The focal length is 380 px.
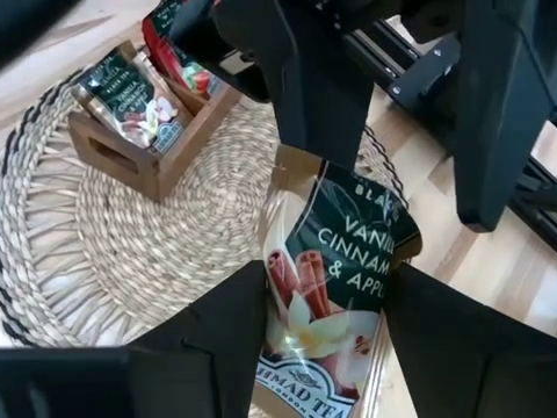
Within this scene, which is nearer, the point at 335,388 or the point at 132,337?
the point at 335,388

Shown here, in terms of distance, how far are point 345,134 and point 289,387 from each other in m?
0.08

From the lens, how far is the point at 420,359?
0.08 m

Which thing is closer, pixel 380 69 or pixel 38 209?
pixel 38 209

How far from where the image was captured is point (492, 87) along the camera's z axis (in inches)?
2.76

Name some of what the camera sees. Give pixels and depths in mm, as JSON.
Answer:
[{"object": "tray", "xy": [145, 157], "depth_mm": 276}, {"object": "green sachet", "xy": [331, 279], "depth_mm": 91}]

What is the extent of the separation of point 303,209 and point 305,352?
0.119 ft

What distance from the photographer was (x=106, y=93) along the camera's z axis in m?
0.28

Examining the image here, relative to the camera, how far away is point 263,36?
11.5 centimetres

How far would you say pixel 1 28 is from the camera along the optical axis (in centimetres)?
35.6

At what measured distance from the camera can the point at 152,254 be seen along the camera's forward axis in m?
0.31

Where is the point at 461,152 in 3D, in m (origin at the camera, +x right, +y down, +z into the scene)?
(0.036, -0.011, 0.073)

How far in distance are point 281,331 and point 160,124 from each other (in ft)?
0.84

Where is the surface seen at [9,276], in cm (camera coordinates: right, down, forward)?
(-19.6, 5.0, 27.9)

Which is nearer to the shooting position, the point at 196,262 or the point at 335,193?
the point at 335,193

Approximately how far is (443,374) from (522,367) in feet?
0.07

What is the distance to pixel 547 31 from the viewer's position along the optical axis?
79 millimetres

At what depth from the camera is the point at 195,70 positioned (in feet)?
1.08
